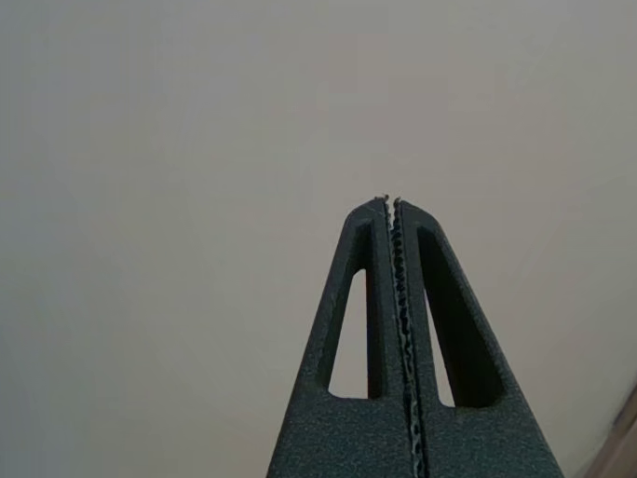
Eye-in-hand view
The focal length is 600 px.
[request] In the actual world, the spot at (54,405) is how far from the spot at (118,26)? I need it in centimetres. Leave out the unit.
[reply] 44.6
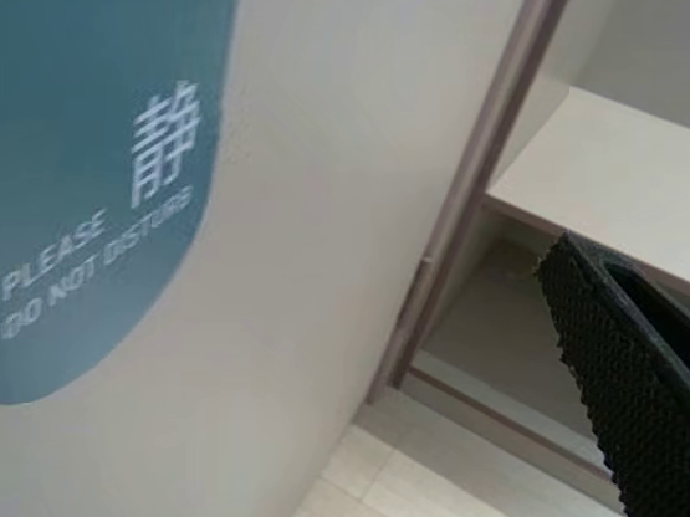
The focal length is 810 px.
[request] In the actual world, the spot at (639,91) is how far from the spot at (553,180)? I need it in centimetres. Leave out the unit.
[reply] 27.9
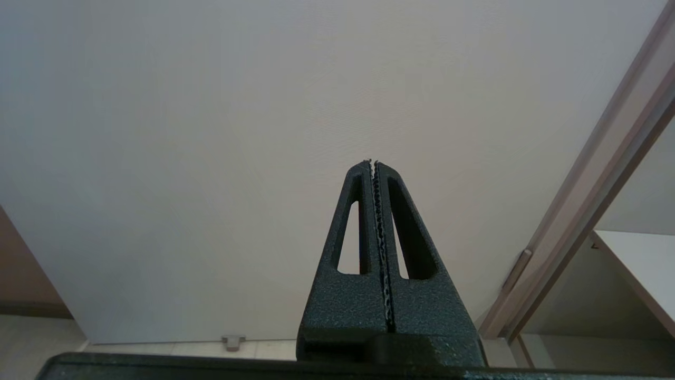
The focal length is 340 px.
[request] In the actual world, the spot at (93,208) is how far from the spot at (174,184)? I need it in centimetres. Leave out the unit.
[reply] 15.8
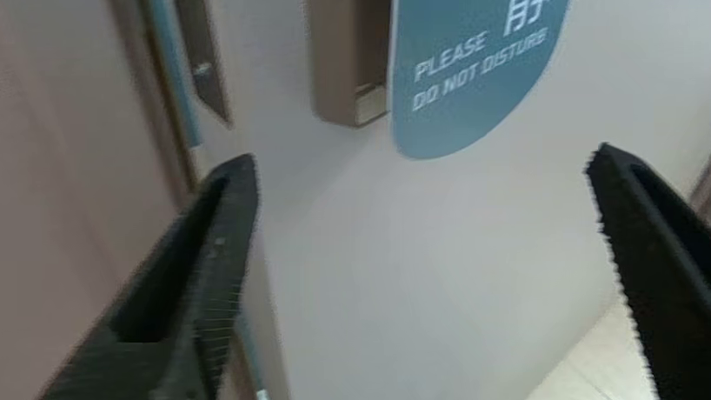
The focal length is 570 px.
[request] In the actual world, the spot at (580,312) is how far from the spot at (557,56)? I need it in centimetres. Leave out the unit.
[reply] 63.4
